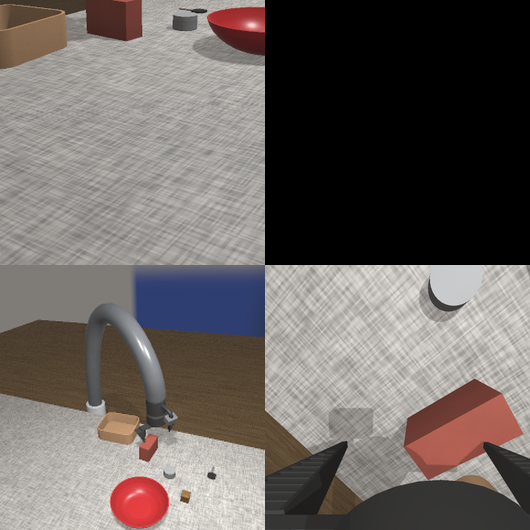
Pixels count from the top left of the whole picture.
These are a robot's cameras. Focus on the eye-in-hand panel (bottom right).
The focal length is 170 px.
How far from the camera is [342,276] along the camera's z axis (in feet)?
0.51

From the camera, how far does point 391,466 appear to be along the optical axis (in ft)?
0.69

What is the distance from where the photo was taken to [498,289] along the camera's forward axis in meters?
0.14

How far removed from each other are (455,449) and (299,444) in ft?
4.44

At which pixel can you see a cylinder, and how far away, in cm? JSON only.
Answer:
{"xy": [454, 285], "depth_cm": 12.8}

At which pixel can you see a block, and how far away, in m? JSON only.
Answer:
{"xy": [459, 428], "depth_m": 0.124}

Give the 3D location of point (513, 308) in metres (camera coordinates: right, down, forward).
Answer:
(0.105, -0.080, 0.147)

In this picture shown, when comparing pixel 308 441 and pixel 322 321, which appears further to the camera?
pixel 308 441

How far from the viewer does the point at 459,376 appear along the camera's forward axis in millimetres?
169

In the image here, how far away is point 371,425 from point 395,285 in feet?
0.47

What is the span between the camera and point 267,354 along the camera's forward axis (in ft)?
0.61

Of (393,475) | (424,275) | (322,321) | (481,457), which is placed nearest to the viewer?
(424,275)

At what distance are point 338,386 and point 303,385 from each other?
0.130 feet

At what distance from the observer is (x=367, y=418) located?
19.4 cm

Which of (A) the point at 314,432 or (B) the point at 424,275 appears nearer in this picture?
(B) the point at 424,275

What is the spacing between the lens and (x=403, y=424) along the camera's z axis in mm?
191

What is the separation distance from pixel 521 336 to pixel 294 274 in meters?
0.22

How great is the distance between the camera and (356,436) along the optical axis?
7.96 inches

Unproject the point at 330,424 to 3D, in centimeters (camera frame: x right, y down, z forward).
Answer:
(-7.8, 3.2, 20.1)
